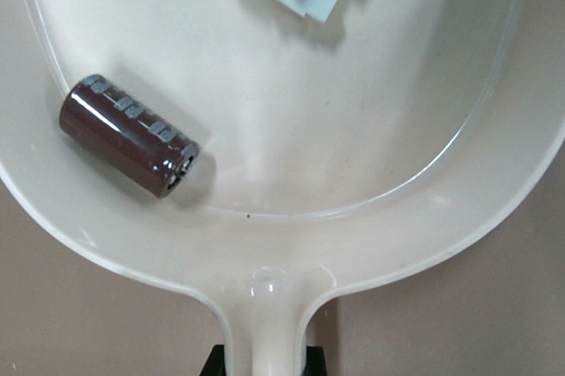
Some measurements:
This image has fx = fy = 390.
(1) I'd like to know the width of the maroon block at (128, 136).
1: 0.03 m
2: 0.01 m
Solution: 1
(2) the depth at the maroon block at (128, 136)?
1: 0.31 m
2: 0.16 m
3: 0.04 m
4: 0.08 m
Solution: 2
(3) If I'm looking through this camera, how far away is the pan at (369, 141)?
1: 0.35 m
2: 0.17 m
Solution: 2
